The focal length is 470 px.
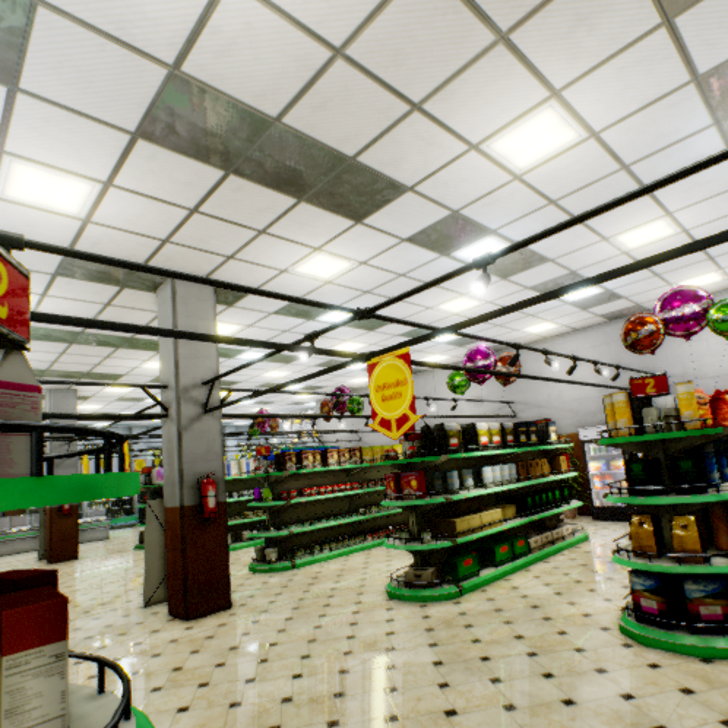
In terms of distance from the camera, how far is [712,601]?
386 cm

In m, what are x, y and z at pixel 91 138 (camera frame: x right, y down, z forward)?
(-2.42, -1.99, 4.43)

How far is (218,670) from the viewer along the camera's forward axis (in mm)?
4504

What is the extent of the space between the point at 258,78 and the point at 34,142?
2165 millimetres

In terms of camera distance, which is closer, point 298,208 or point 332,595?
point 298,208

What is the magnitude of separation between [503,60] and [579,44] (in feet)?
1.93

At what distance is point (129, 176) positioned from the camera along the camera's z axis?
4980 mm

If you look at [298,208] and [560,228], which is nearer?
[560,228]

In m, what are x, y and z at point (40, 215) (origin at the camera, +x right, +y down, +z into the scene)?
(-3.62, -1.64, 5.52)

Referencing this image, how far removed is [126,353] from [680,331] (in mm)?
10954

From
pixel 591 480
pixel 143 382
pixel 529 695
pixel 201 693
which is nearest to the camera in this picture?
pixel 529 695

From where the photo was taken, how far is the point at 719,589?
12.7 ft

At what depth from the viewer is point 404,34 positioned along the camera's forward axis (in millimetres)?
3667

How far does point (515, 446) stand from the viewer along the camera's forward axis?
26.1ft

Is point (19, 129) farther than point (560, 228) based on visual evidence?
Yes

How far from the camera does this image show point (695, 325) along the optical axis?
20.3 ft

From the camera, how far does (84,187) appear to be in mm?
5103

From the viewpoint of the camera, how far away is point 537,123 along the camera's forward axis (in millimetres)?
4702

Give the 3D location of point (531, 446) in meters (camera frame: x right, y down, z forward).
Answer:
(3.06, 1.53, 8.34)

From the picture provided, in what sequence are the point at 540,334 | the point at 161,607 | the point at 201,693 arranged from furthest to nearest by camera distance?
the point at 540,334, the point at 161,607, the point at 201,693

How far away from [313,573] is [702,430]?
22.1 ft

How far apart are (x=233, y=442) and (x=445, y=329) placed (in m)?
25.9

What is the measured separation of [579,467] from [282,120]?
11.5m
